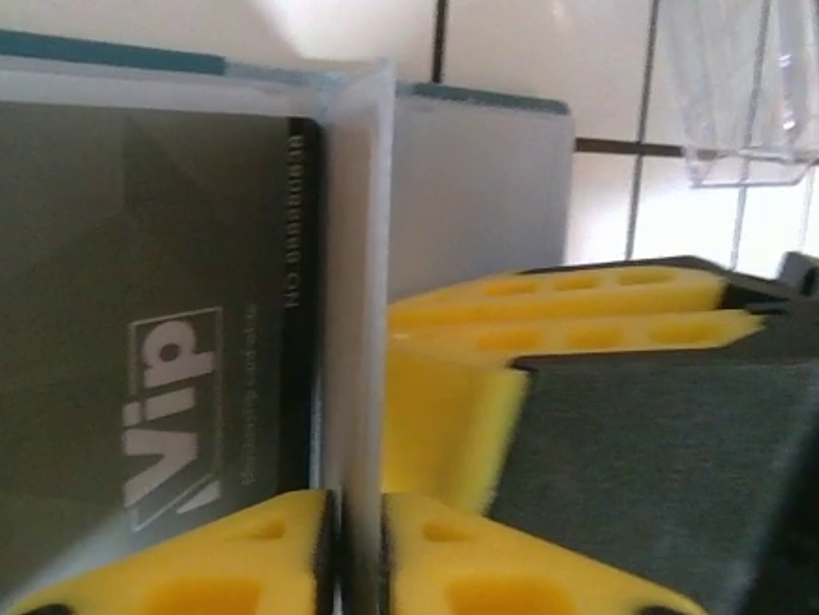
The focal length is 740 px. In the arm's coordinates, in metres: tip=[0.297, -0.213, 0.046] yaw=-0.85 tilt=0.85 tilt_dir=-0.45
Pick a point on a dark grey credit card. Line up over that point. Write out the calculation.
Dark grey credit card: at (143, 364)
Where the gripper would land: (226, 460)
Error right in the image ≈ -0.013 m
Error up in the image ≈ 0.018 m
Image right, in the arm's axes = (cos(yaw), sin(yaw)) = (cos(-0.85), sin(-0.85)) = (0.660, -0.751)
Image up, in the arm's axes = (-sin(yaw), cos(yaw)) = (0.751, 0.660)
Move = error right × image right + error up × image up = -0.013 × (0.660, -0.751) + 0.018 × (0.751, 0.660) = (0.005, 0.022) m
Target = tip + move = (0.297, -0.213) + (0.005, 0.022) = (0.302, -0.191) m
Distance to move = √(0.005² + 0.022²) = 0.023 m
Lined up to begin with (within 0.02 m)? 0.023 ≥ 0.02, so no
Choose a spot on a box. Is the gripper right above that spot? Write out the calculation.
Box: at (724, 8)
Where the gripper would land: (226, 460)
Error right in the image ≈ 0.214 m
Error up in the image ≈ 0.089 m
Image right, in the arm's axes = (cos(yaw), sin(yaw)) = (cos(-0.85), sin(-0.85)) = (0.660, -0.751)
Image up, in the arm's axes = (-sin(yaw), cos(yaw)) = (0.751, 0.660)
Move = error right × image right + error up × image up = 0.214 × (0.660, -0.751) + 0.089 × (0.751, 0.660) = (0.208, -0.102) m
Target = tip + move = (0.297, -0.213) + (0.208, -0.102) = (0.505, -0.315) m
Distance to move = √(0.208² + (-0.102)²) = 0.232 m
Lined up (within 0.02 m)? 0.232 ≥ 0.02, so no
